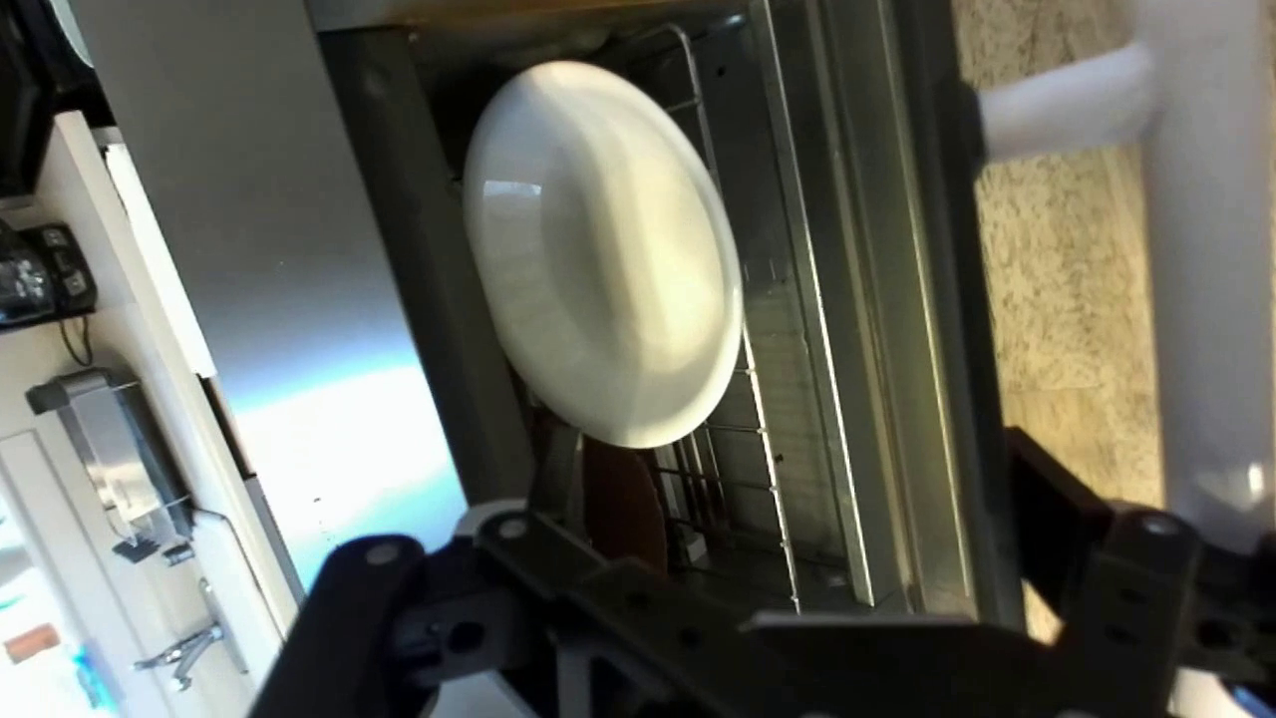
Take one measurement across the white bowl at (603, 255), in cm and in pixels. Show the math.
Physical span ≈ 13.6 cm
Edge pixels: (547, 63), (663, 445)
Apparent span = √((663 − 547)² + (445 − 63)²) = 399 px
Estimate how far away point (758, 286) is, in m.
0.32
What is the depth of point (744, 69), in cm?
28.0
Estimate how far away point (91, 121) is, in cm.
114.8
